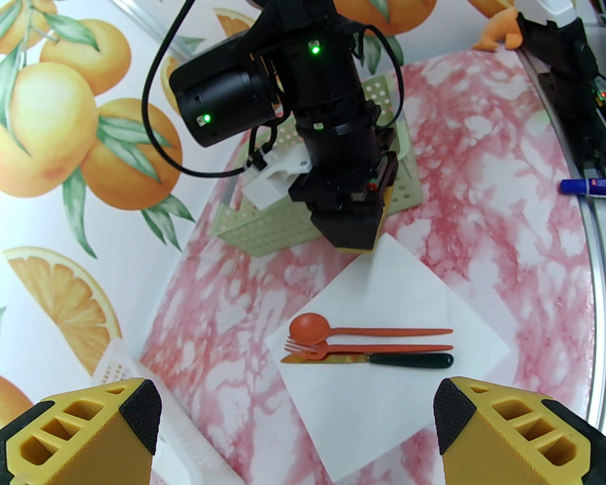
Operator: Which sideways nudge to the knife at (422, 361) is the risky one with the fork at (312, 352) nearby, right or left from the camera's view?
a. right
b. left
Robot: b. left
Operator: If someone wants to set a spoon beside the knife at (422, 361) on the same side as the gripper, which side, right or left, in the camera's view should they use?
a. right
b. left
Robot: b. left
